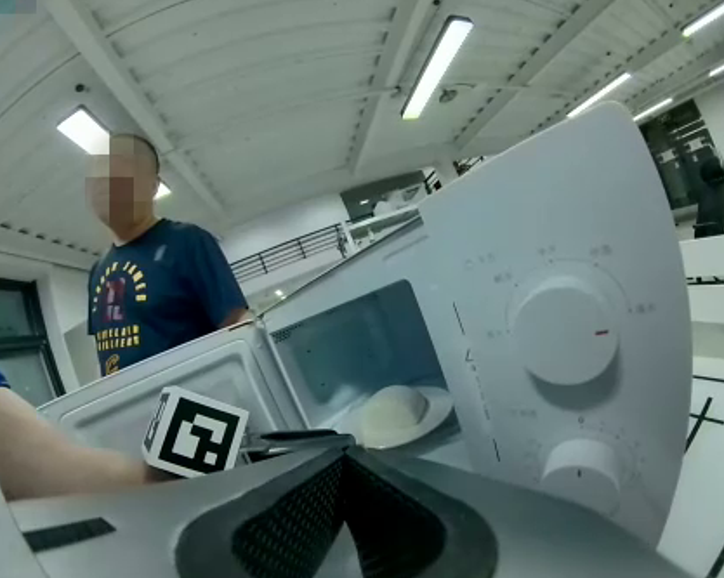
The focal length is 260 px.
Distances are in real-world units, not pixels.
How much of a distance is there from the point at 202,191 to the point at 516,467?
3182 mm

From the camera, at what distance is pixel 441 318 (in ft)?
0.552

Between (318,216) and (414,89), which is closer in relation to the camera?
(414,89)

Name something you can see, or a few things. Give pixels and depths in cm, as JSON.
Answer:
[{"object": "dials", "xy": [570, 335], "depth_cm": 7.8}]

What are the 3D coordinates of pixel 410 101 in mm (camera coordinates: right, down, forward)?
(460, -1733, 2180)

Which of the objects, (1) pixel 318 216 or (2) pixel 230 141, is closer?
(2) pixel 230 141

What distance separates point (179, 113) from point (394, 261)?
2.448 meters

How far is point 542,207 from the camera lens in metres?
0.086

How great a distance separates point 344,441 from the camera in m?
0.244

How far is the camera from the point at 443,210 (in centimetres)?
11.6

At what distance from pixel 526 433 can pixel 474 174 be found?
124 mm

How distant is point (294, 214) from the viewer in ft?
13.862

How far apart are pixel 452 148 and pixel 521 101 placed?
126.0 centimetres

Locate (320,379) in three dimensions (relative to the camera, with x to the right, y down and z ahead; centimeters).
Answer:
(-7.0, 15.3, 42.4)

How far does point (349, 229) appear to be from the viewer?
3048 millimetres

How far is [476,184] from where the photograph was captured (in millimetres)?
101

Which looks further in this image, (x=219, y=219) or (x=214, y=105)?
(x=219, y=219)

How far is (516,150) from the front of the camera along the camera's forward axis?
0.278 feet
